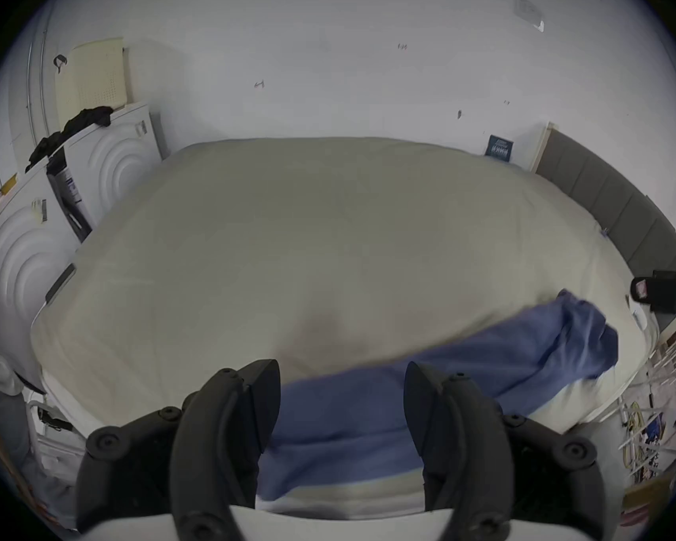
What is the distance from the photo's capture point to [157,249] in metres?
0.376

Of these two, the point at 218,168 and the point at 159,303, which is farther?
the point at 218,168

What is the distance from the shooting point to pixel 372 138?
91.0 cm

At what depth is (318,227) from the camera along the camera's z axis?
1.368ft

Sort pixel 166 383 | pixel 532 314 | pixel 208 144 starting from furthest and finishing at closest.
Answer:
pixel 208 144, pixel 532 314, pixel 166 383

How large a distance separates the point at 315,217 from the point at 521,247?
48.0cm

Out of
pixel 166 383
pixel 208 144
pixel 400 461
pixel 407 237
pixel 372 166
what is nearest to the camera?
pixel 400 461

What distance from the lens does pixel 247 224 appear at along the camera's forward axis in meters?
0.423

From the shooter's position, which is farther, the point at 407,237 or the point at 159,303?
the point at 407,237

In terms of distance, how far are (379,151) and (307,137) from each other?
1.426 feet

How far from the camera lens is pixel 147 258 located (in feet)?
1.178

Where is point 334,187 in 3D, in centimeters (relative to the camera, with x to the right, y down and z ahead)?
(-1.0, -20.5, 53.1)

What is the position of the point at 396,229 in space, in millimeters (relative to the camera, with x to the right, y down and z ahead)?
(114, -81, 422)

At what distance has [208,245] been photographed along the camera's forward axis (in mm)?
382

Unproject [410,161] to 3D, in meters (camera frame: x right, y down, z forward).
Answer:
(0.251, -0.379, 0.696)

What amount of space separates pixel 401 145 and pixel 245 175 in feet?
2.152

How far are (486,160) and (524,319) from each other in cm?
97.8

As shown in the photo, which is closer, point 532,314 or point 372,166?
point 532,314

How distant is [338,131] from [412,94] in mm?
405

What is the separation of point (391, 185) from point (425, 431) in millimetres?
568

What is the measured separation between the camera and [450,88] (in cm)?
74.8

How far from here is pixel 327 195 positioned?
1.641 ft

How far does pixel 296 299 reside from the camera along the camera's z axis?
310mm
